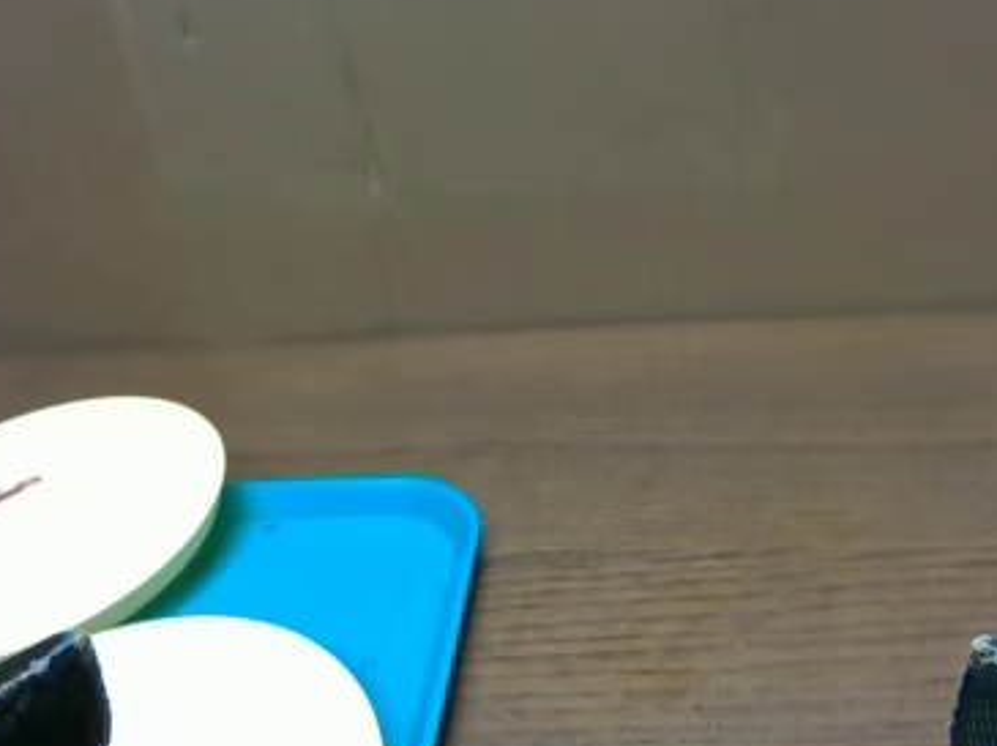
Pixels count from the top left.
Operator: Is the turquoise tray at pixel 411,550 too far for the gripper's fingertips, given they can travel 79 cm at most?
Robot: nope
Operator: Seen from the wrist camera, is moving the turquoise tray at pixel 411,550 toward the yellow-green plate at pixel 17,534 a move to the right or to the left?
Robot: left
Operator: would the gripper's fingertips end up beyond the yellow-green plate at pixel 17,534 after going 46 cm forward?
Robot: yep
